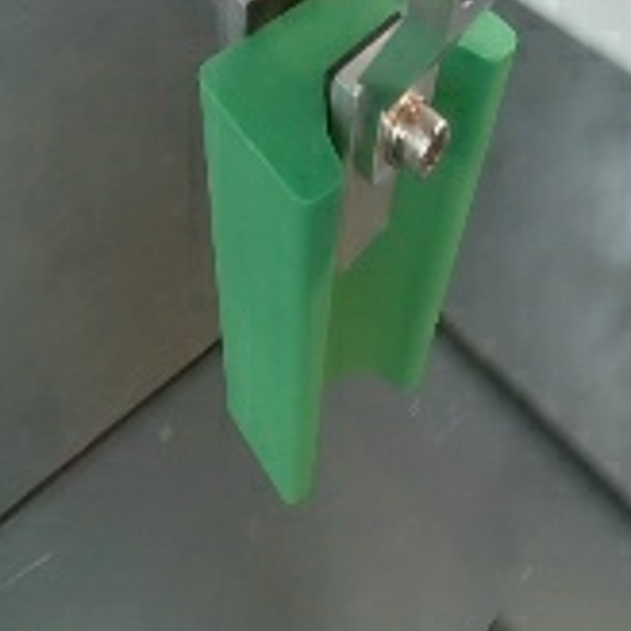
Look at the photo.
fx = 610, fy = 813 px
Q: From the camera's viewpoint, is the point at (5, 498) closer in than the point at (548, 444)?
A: yes
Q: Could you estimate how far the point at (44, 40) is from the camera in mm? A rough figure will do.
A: ~325 millimeters
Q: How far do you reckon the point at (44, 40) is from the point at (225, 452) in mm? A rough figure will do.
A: ~207 millimeters
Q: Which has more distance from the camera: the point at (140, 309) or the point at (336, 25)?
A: the point at (140, 309)
